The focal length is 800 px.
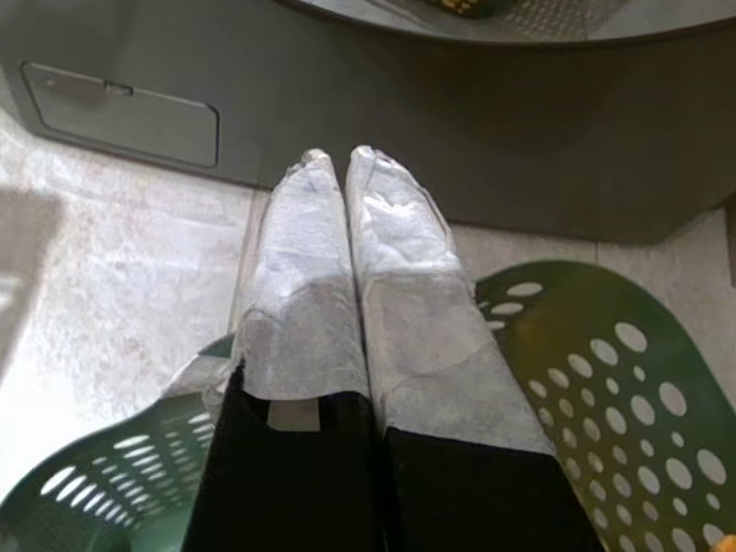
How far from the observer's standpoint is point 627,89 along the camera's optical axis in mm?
552

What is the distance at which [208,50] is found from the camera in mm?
553

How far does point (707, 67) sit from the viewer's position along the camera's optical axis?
0.53 metres

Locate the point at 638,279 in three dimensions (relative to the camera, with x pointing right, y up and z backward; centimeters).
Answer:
(25.3, -0.1, -80.6)

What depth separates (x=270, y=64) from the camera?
561 mm

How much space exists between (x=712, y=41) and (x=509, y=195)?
0.794 feet

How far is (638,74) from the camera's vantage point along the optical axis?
1.754ft

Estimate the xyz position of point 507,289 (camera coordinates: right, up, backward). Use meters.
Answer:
(0.078, -0.007, -0.482)

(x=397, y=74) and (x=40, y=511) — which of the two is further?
(x=397, y=74)

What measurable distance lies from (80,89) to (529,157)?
14.37 inches

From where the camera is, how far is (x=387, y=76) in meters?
0.56

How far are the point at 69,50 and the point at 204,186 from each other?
0.21 meters

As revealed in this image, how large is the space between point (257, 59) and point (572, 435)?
34.2cm

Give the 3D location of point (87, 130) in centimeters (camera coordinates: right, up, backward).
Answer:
(-25.1, 13.0, -70.0)

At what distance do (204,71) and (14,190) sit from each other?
26.1 centimetres

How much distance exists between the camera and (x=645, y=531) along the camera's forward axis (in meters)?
0.54

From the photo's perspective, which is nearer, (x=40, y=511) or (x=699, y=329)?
(x=40, y=511)

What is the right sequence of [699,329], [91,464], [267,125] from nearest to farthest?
[91,464]
[267,125]
[699,329]

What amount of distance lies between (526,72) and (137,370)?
1.318 ft

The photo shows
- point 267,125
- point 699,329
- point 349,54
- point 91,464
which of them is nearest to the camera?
point 91,464

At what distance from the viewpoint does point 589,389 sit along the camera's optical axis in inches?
22.02

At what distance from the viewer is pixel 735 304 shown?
826 mm
